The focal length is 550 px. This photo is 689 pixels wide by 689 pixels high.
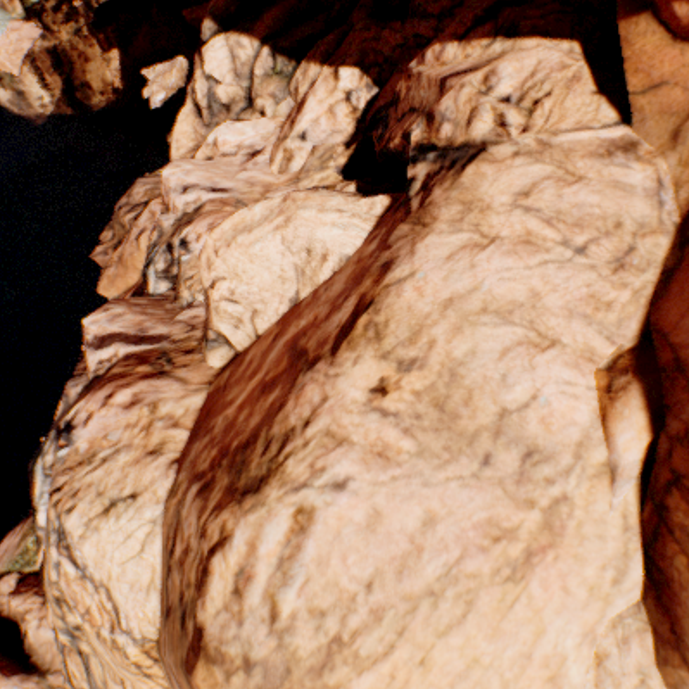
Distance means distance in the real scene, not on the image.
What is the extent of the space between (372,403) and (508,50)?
5803 millimetres

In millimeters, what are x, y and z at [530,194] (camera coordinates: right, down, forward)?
(2076, -1677, 5806)

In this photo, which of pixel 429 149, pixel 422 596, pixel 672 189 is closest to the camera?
pixel 422 596

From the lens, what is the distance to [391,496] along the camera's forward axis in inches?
188

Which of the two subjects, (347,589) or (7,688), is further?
(7,688)

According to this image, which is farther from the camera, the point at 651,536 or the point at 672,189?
the point at 672,189

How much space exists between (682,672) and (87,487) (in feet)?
20.6

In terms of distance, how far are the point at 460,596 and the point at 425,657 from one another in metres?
0.49

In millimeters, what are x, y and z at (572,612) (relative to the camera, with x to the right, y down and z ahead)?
(1861, 2123, 4650)

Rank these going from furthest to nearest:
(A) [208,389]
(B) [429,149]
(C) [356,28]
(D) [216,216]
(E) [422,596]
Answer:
(C) [356,28]
(D) [216,216]
(A) [208,389]
(B) [429,149]
(E) [422,596]

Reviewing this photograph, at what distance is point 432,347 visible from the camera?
5192 mm

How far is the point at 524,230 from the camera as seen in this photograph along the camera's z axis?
5565 mm

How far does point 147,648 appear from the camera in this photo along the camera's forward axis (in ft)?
21.8

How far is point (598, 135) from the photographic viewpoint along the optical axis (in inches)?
240

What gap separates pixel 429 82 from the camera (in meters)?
7.92

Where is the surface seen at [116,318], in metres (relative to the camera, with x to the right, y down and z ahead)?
(-3.94, -0.53, 10.06)

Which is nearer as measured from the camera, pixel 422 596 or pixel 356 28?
pixel 422 596

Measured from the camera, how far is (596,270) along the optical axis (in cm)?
539

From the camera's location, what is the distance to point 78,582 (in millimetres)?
7048

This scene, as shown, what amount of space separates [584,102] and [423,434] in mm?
4836

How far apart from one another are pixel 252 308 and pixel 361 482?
3.59 meters

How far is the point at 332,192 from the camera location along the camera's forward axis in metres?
7.84

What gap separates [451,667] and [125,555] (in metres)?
3.88
